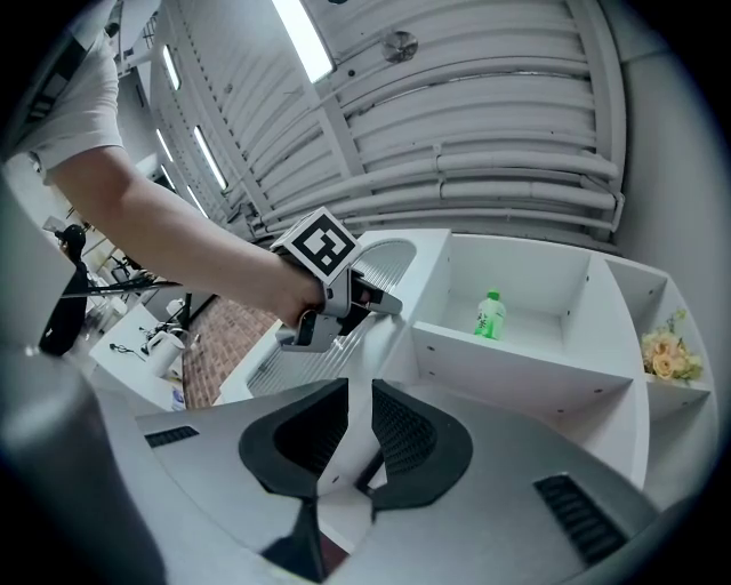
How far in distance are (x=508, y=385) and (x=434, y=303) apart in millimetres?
236

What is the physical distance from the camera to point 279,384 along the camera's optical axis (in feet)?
0.90

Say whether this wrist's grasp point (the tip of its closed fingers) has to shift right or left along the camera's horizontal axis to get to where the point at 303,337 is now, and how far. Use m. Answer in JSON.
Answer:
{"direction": "left", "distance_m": 0.063}

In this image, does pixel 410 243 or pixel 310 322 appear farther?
pixel 410 243

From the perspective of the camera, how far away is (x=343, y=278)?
187 mm

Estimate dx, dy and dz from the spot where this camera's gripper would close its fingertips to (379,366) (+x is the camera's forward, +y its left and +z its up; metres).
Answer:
(0.128, -0.031, -0.050)

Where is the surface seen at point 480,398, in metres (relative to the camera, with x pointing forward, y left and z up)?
(0.326, -0.279, -0.248)

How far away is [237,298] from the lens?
0.15m

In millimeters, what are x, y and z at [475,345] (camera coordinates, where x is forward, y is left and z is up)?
(226, -169, -78)

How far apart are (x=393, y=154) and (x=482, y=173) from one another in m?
0.71

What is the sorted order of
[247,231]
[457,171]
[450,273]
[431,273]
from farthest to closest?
1. [247,231]
2. [457,171]
3. [450,273]
4. [431,273]

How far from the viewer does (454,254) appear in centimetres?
47.3

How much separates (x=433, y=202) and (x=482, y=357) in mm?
1041

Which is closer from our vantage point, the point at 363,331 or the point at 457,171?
the point at 363,331

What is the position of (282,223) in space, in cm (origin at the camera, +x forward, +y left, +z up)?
(200.4, 102.5, 90.4)

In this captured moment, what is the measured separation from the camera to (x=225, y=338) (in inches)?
40.88

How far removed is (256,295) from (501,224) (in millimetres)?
1250

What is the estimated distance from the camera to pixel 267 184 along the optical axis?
2.20 m

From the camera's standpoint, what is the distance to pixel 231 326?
1135 mm

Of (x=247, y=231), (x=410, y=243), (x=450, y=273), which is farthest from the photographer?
(x=247, y=231)

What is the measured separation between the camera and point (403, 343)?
0.892 ft

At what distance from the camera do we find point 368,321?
304 mm

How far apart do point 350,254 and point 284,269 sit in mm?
71

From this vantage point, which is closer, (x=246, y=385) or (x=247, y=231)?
(x=246, y=385)

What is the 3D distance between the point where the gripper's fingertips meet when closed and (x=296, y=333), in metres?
0.12

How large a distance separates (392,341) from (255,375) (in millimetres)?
288

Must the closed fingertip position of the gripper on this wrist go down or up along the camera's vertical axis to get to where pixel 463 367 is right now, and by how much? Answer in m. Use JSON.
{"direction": "down", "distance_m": 0.085}
